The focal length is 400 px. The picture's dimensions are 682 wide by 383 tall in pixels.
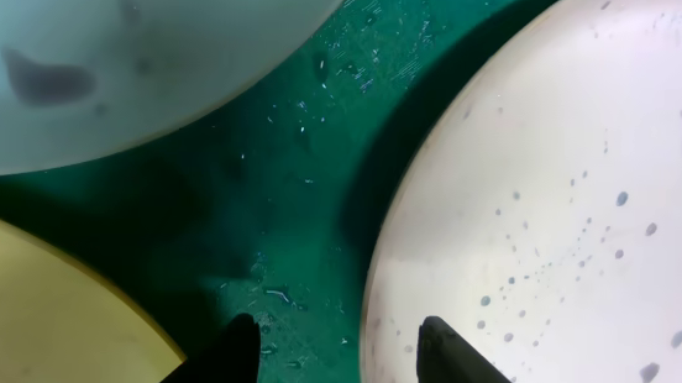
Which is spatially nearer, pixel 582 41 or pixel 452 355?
pixel 452 355

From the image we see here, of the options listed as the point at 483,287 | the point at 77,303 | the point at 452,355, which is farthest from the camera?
the point at 483,287

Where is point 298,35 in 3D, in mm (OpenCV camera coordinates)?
(-10, -36, 93)

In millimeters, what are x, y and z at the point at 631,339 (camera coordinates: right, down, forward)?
(105, 53, 143)

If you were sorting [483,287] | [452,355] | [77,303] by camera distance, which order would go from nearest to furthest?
[452,355] < [77,303] < [483,287]

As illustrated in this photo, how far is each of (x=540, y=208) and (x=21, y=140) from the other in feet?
0.432

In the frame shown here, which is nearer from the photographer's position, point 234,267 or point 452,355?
point 452,355

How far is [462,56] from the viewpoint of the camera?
0.107 metres

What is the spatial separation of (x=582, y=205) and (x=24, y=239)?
0.149 metres

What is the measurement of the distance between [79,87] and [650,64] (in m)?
0.149

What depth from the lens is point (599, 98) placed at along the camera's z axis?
0.371ft

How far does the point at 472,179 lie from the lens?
11.1cm

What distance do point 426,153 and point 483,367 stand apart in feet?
0.180

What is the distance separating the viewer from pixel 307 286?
11.5cm

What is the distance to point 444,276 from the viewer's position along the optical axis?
117mm

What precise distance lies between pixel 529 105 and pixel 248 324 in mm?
91

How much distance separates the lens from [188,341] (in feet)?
0.367

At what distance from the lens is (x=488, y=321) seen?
126 mm

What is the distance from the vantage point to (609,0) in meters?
0.105

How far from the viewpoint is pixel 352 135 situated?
0.349ft

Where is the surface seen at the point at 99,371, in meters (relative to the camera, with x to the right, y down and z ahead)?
(-0.063, 0.047, 0.103)

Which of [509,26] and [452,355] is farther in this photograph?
[509,26]

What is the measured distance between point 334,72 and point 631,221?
0.352 feet
